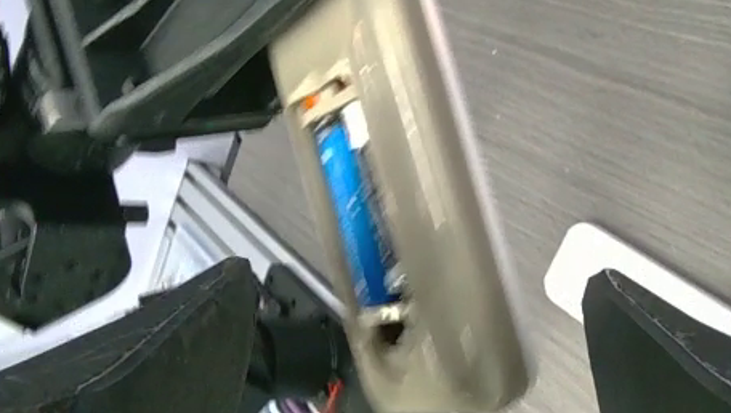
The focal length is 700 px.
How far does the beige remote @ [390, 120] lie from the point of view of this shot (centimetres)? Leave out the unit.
14.2
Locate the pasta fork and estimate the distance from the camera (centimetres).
No pasta fork visible.
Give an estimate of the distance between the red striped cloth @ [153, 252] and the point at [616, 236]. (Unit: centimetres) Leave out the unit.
Not in frame.
